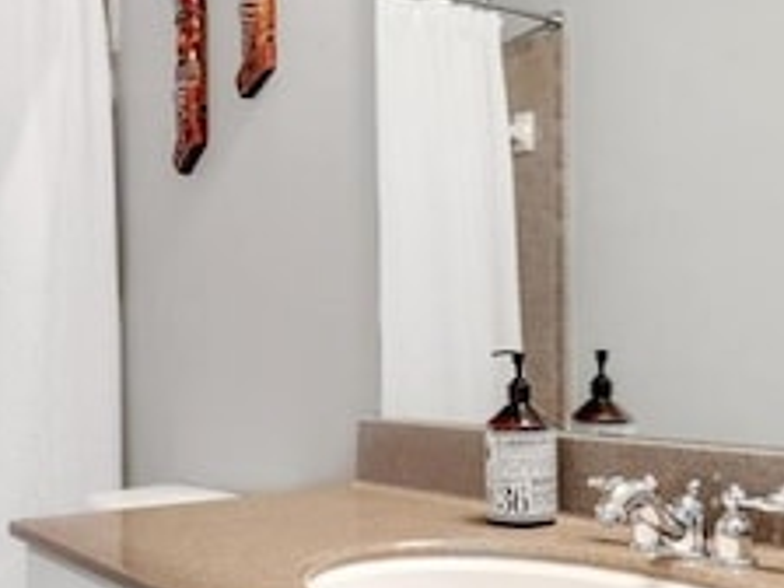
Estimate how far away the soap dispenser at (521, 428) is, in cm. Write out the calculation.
Edges: (522, 352), (521, 528)
Actual size ≈ 21.1 cm
Size in pixels = sqrt((522 - 521)^2 + (528 - 352)^2) = 176 px
Focal length ≈ 1080 px
Distance = focal length * actual size / size in pixels = 1080 * 21.1 / 176 = 129.5 cm
